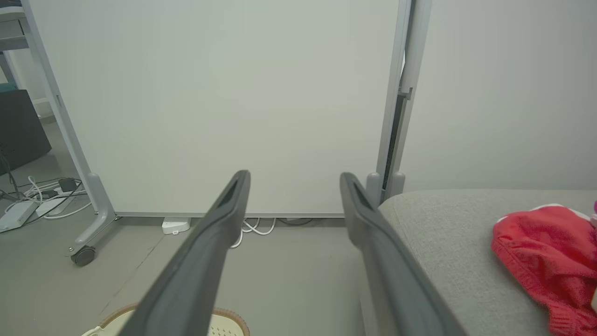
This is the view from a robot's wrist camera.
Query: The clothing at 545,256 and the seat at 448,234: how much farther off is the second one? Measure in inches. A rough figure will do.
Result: Depth-wise, the seat at 448,234 exceeds the clothing at 545,256 by 4 inches.
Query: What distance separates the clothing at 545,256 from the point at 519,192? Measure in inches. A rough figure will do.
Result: The distance from the clothing at 545,256 to the point at 519,192 is 10 inches.
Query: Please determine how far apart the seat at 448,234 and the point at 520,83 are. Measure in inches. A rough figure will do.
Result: The distance separating the seat at 448,234 and the point at 520,83 is roughly 22 inches.
